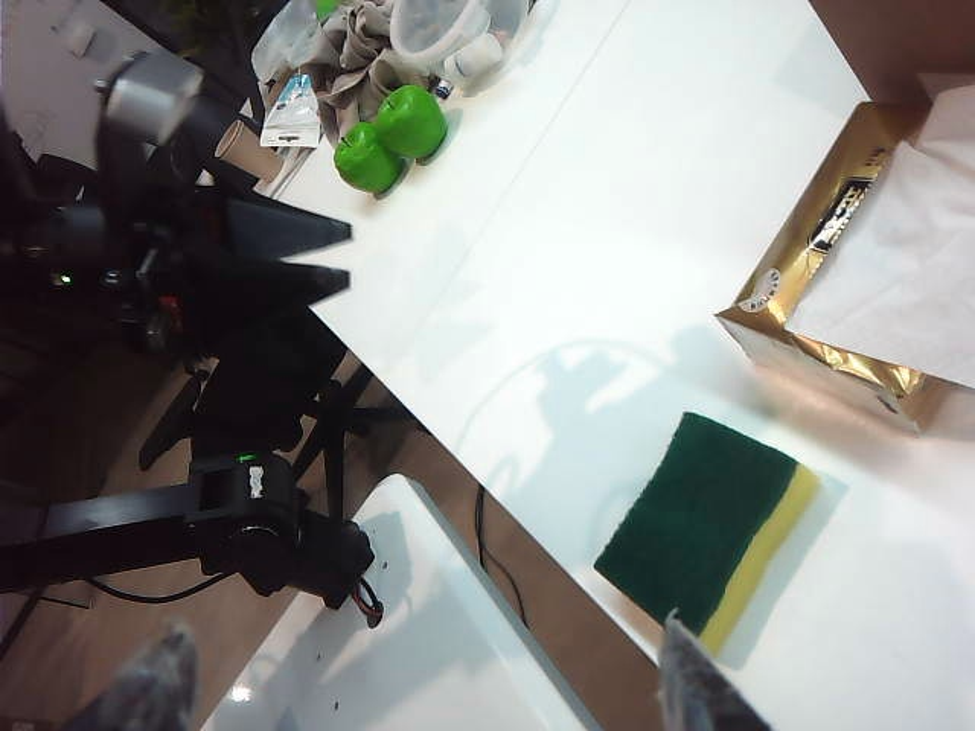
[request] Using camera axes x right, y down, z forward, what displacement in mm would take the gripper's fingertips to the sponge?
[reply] (106, 55, 247)
